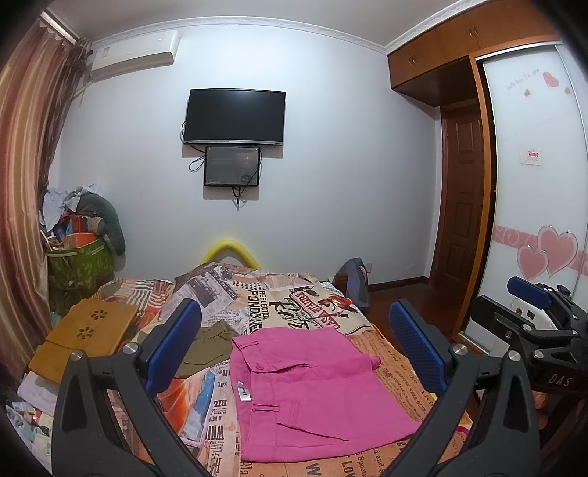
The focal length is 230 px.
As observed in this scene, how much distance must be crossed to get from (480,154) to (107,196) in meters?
3.262

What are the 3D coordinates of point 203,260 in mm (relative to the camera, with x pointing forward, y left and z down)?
(1638, 708, 185)

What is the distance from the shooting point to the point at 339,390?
1.239ft

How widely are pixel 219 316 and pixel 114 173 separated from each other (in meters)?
1.508

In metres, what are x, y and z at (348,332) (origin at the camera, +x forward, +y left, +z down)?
(0.649, -0.167, 0.303)

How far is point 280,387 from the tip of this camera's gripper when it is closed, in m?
0.357

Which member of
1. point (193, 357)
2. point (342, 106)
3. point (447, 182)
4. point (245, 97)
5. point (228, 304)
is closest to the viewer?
point (193, 357)

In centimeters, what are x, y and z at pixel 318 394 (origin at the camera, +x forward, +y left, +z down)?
(35.6, -4.6, 30.6)

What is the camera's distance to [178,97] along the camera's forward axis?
132.8 cm

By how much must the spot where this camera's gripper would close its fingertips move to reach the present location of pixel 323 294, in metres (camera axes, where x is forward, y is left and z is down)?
(0.739, -0.114, 0.197)

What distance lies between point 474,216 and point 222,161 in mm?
2238

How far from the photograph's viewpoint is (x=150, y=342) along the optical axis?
71 mm

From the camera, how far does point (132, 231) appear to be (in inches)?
56.67

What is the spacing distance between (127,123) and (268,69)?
1.214 meters

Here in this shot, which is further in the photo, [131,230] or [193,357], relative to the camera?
[131,230]

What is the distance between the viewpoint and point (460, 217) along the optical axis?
1.798 meters

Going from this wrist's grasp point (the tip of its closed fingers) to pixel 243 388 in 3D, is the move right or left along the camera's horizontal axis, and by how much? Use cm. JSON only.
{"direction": "left", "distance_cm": 9.6}

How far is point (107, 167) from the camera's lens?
1275 millimetres

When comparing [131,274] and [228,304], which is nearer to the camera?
[228,304]

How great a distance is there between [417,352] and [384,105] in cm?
227.8

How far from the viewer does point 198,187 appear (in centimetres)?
153.5

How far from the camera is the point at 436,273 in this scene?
2122 millimetres

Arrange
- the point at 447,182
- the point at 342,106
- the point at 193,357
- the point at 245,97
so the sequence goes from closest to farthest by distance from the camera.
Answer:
the point at 193,357
the point at 245,97
the point at 342,106
the point at 447,182

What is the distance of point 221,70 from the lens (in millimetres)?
1357

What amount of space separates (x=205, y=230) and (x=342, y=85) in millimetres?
1680

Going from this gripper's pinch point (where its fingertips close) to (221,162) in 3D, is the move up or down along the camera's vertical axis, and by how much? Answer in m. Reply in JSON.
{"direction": "up", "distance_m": 0.556}
